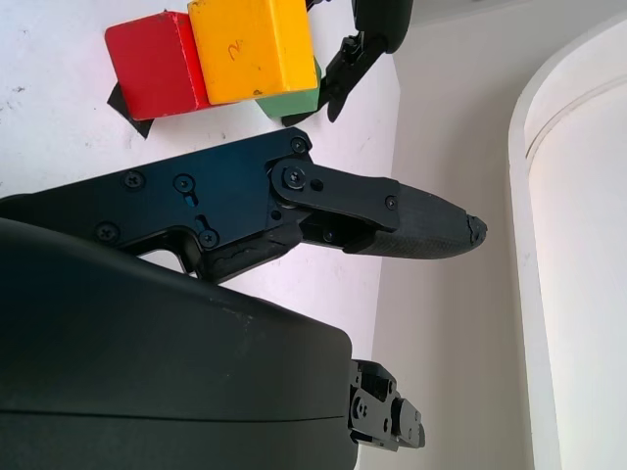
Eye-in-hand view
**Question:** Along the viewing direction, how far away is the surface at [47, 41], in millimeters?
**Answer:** That's 177 millimeters.

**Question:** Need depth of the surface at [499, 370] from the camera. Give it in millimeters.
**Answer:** Roughly 582 millimeters.

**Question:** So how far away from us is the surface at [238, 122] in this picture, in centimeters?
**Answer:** I'd say 31.9 centimeters.

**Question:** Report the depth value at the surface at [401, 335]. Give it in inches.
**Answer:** 25.9 inches from the camera.

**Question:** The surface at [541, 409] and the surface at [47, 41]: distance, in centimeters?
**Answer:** About 57.8 centimeters apart.

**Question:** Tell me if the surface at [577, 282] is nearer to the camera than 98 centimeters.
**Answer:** yes

